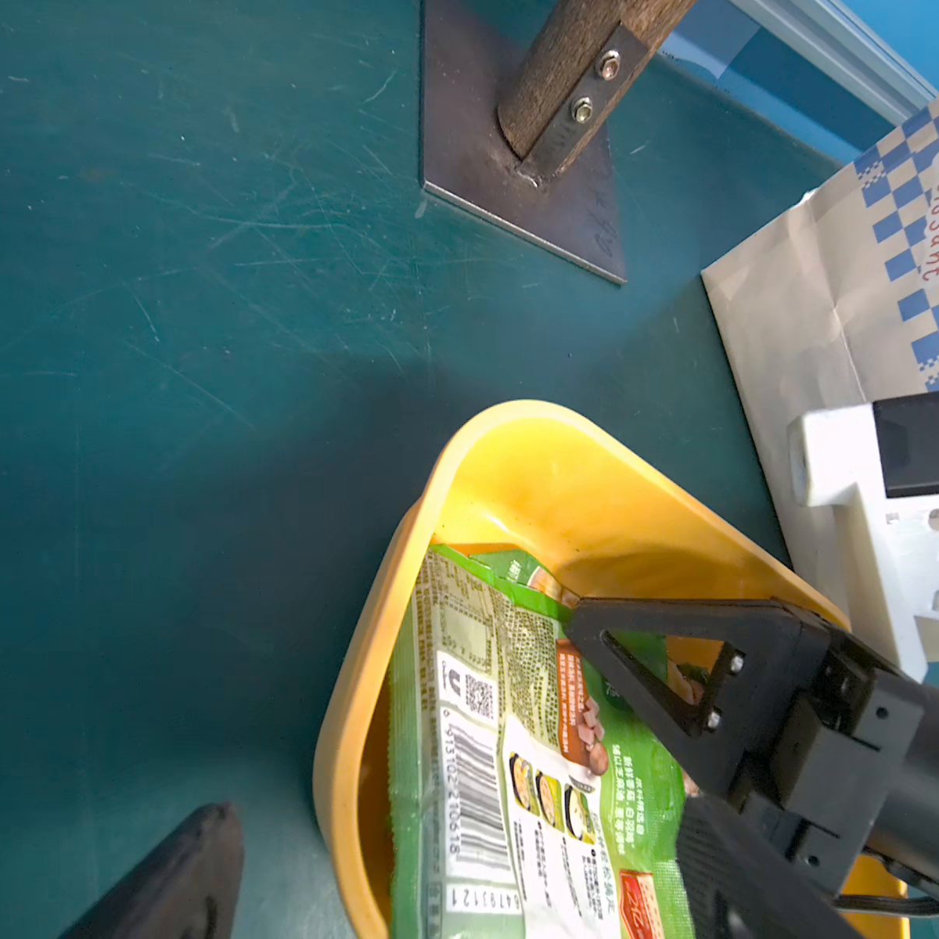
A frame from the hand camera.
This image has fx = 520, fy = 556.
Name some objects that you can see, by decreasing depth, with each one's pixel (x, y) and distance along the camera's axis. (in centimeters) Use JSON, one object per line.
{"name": "metal stand", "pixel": [467, 161], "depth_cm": 27.0}
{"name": "yellow plastic basket", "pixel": [541, 479], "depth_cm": 19.0}
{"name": "green snack bag", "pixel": [528, 799], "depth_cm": 16.2}

